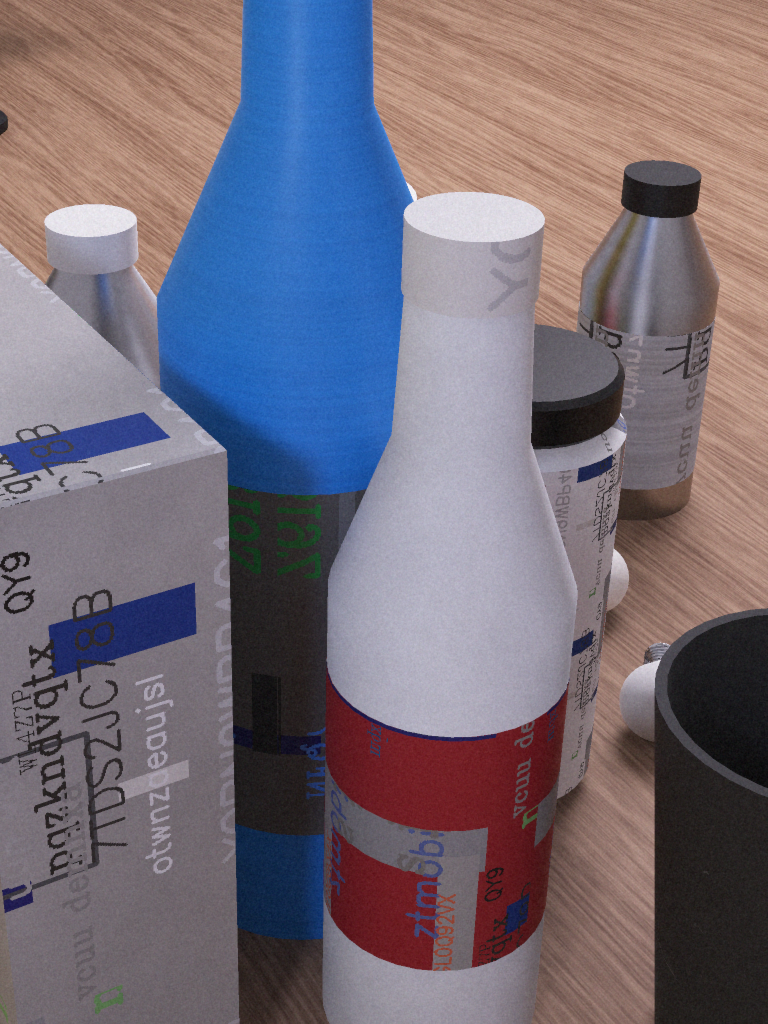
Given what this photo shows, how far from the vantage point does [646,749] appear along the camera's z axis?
572mm

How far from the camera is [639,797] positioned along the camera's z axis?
55.0 centimetres

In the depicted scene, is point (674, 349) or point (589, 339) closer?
point (589, 339)

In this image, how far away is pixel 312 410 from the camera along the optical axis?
40.3 cm

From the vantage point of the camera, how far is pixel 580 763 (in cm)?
54.2

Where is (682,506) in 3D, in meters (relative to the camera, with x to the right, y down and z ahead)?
(0.127, -0.002, 0.713)

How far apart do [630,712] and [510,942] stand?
0.490ft

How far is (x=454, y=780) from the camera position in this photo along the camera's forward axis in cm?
39.6

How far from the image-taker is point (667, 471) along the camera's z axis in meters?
0.695

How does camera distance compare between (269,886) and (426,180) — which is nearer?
(269,886)

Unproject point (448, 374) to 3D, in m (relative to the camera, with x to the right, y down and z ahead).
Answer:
(0.014, -0.029, 0.360)

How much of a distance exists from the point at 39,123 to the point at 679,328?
2.042ft

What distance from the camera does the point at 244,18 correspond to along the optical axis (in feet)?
1.274

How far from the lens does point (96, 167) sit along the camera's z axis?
106.5 centimetres

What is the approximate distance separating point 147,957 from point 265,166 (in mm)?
190

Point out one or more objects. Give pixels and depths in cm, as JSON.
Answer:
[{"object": "bottle", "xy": [655, 330], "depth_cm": 66.0}]

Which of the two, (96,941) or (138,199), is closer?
(96,941)

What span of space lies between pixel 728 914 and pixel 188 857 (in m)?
0.130
